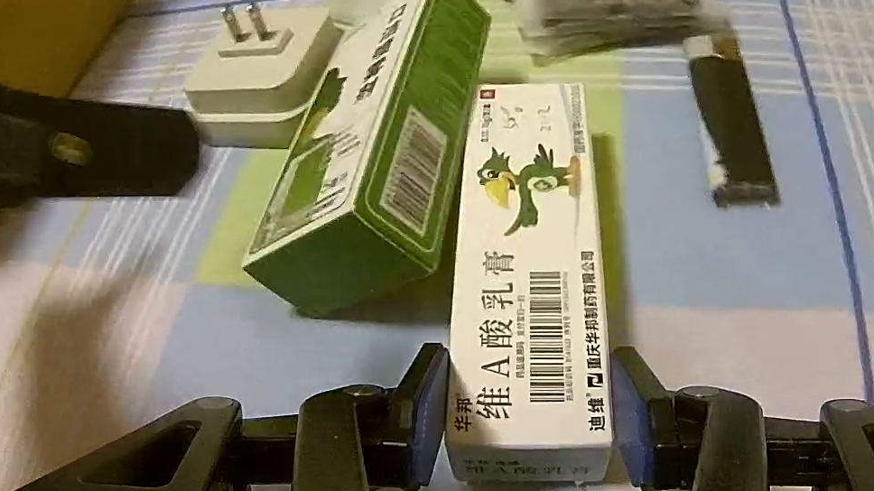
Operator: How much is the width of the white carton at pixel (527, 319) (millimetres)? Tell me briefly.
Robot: roughly 34 mm
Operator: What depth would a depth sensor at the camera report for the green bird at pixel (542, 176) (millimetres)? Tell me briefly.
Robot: It's about 175 mm away.
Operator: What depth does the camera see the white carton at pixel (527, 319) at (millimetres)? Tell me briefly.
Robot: Roughly 148 mm from the viewpoint.
